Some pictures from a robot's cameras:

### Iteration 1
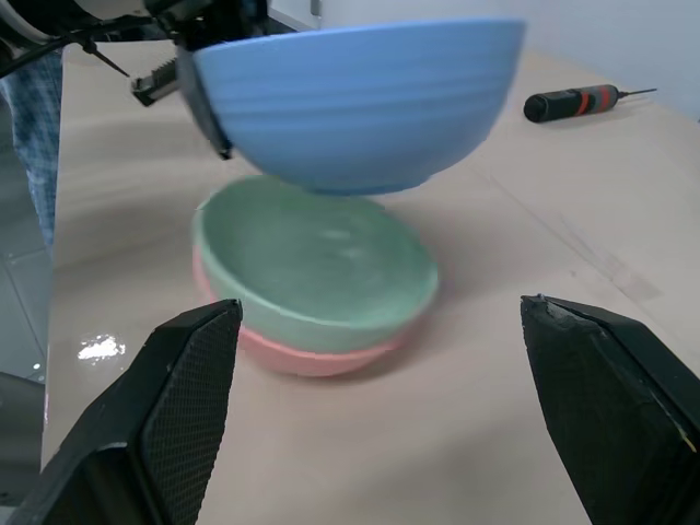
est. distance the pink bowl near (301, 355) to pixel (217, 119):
114mm
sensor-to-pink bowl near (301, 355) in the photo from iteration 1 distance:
207mm

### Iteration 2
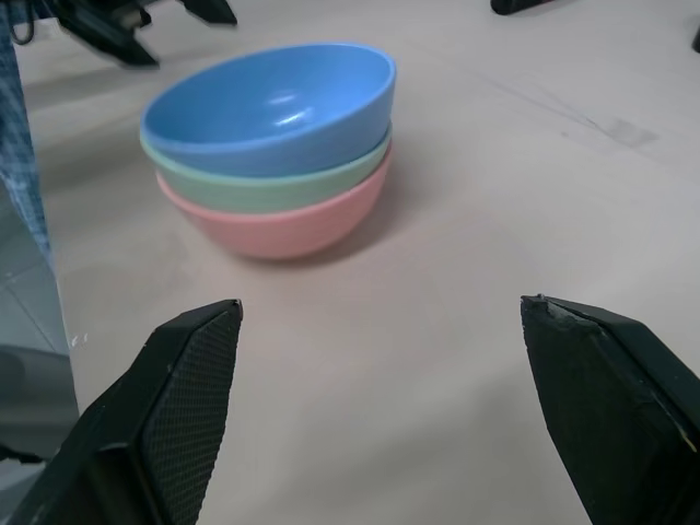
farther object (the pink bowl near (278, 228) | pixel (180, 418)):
the pink bowl near (278, 228)
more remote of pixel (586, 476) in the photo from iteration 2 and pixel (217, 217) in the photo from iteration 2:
pixel (217, 217) in the photo from iteration 2
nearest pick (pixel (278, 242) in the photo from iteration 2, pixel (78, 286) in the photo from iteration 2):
pixel (278, 242) in the photo from iteration 2
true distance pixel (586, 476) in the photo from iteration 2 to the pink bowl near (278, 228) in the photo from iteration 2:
167mm
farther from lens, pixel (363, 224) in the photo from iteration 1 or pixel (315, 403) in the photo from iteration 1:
pixel (363, 224) in the photo from iteration 1
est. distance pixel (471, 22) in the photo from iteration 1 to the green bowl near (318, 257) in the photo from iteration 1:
175mm
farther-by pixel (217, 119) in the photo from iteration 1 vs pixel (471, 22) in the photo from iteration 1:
50mm
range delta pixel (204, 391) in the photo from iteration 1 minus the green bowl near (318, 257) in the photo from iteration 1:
-209mm
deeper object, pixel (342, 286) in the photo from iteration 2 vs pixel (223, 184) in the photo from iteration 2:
pixel (342, 286) in the photo from iteration 2
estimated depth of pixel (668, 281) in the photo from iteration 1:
344mm
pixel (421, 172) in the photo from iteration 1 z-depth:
179mm
